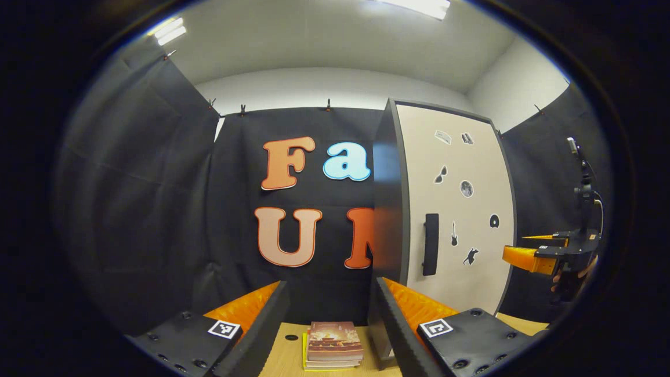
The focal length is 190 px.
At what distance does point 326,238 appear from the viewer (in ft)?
2.644

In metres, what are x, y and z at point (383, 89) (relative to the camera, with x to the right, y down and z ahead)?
(0.524, -1.215, 1.674)

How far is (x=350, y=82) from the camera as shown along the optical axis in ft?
5.557

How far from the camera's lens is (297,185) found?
2.921 ft

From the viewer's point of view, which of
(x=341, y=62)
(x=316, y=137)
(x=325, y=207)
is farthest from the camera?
(x=341, y=62)

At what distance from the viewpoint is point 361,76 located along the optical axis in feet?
5.603

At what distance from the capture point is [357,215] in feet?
2.679

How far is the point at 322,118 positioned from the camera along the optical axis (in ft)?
3.579

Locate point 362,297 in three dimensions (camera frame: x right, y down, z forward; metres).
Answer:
(0.132, 0.576, 0.724)

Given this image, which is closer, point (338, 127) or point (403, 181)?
point (403, 181)

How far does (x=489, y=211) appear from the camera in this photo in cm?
38.3

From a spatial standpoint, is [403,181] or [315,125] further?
[315,125]

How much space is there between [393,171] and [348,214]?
399mm

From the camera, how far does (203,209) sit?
0.765 m

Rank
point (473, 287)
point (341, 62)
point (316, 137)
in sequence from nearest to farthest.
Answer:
point (473, 287)
point (316, 137)
point (341, 62)

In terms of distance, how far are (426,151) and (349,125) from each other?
0.720m

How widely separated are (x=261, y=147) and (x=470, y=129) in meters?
0.991

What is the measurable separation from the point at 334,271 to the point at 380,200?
0.435m

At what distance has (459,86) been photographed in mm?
1551

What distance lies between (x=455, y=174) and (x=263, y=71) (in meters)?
2.420

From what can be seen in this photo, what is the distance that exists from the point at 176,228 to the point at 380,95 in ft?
6.713

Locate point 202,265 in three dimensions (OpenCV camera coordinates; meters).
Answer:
(-0.641, 0.414, 0.654)

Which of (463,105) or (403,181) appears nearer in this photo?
(403,181)
